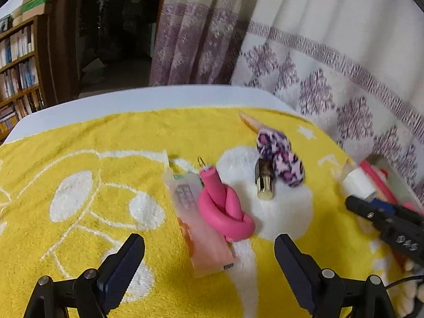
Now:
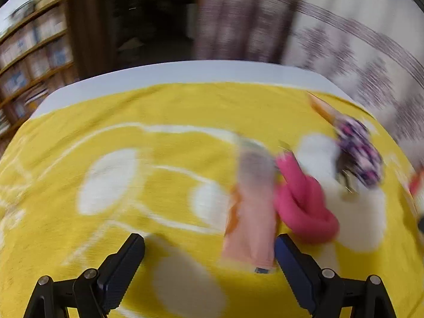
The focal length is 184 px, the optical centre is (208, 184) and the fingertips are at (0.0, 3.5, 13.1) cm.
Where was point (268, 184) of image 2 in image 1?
[191, 194]
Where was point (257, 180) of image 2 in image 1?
[179, 191]
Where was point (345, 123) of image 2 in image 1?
[264, 134]
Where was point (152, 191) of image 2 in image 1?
[102, 202]
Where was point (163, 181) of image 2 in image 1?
[110, 194]
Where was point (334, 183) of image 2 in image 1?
[254, 186]
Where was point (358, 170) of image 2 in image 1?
[276, 173]
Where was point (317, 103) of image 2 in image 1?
[246, 119]
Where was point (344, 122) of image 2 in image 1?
[263, 134]
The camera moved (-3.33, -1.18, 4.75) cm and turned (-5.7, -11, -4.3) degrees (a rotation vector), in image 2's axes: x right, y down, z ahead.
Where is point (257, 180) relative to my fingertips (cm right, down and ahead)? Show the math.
Match in image 1: (179, 191)
Lens distortion: small
Corrected for the turn = (179, 191) rotated by (5.7, 11, 4.3) degrees = (215, 172)
Disparity in x = 215 − 257 = -42 px
Pixels from centre = 215 − 208 = 7 px
Depth = (focal length × move right − pixels from centre × move ahead) ÷ disparity = (184 × (-3.33) − 7 × 4.75) ÷ (-42) = (-612.72 − 33.25) ÷ (-42) = -645.97 ÷ (-42) = 15.4 cm
Right of the camera = (x − centre x) × depth ÷ focal length = (257 − 208) × 15.4 ÷ 184 = 4.1 cm
Down from the camera = (y − centre y) × depth ÷ focal length = (180 − 184) × 15.4 ÷ 184 = -0.3 cm
From the fingertips = (right, down, depth) − fingertips = (4.1, -0.3, 15.4) − (0.0, 3.5, 13.1) = (4.1, -3.8, 2.3) cm
Between the fingers? no
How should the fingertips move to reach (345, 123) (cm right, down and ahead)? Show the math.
Match in image 1: (264, 134)
Lens distortion: too large to triangulate
Estimated depth ≈ 15.7 cm
Right of the camera ≈ 15.4 cm
Down from the camera ≈ -7.0 cm
From the fingertips = (right, down, depth) − fingertips = (15.4, -7.0, 15.7) − (0.0, 3.5, 13.1) = (15.4, -10.5, 2.6) cm
Between the fingers? no
